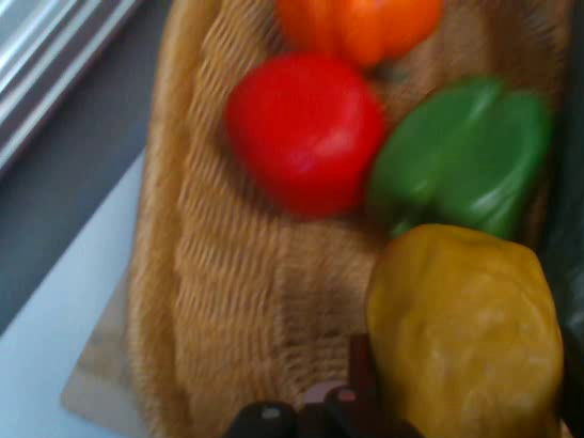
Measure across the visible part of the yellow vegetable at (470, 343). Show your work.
Physical size ≈ 4.7 cm
Edge pixels: (372, 346), (562, 342)
Size in pixels = sqrt((562 - 372)^2 + (346 - 342)^2) = 190 px
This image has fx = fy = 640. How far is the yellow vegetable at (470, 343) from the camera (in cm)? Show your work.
Distance = focal length * physical size / size in pixels = 640 * 4.7 / 190 = 15.8 cm
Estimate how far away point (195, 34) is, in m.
0.313
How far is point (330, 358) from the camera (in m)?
0.307
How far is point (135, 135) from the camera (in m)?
0.360
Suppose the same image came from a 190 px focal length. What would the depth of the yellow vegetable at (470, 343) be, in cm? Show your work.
Distance = focal length * physical size / size in pixels = 190 * 4.7 / 190 = 4.7 cm
